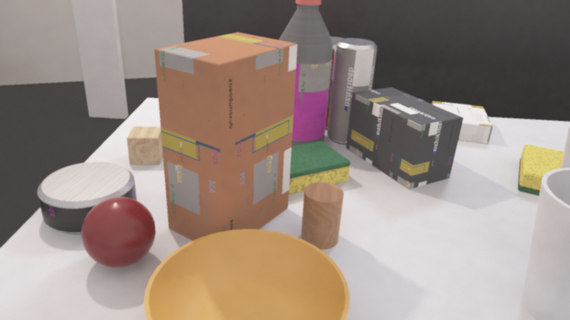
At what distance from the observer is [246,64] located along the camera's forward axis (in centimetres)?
34.3

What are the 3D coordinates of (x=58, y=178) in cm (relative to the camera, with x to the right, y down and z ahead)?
(-21.4, 1.7, 43.1)

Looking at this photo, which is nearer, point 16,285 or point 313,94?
point 16,285

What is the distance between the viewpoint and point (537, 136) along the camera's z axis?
0.68 meters

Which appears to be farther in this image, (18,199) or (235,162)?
(18,199)

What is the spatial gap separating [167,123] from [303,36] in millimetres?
230

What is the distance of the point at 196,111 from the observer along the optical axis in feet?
1.14

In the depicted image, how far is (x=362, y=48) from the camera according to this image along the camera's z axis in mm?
558

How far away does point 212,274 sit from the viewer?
357 mm

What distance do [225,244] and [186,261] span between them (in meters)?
0.04

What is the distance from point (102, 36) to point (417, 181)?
2.19 m

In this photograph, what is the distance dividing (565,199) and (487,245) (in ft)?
0.30

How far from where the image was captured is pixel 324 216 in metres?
0.39

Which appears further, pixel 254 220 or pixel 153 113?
pixel 153 113

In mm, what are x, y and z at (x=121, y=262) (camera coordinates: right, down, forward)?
(-126, 79, 353)

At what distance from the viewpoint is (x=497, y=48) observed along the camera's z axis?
99.9 cm

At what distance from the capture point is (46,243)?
39.8cm
